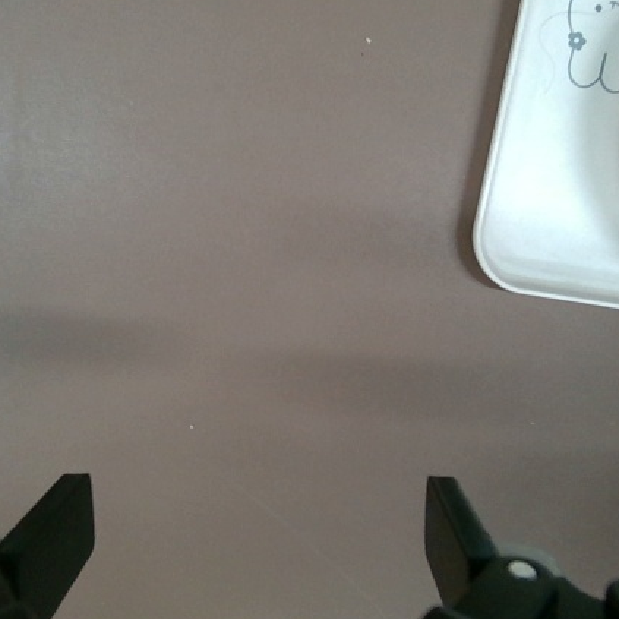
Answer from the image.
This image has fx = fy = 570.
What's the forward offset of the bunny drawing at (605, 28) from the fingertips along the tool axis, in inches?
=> 6.8in or so.
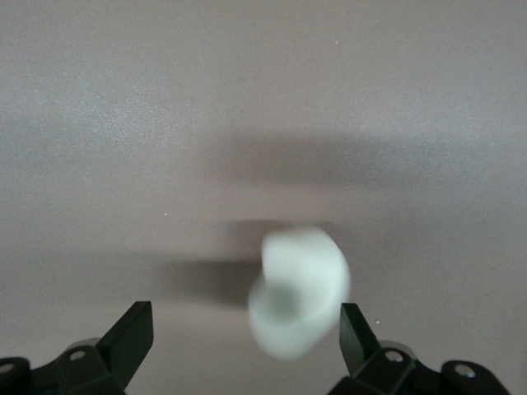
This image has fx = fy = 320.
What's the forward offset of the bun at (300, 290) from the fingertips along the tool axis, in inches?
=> 2.1in or so.
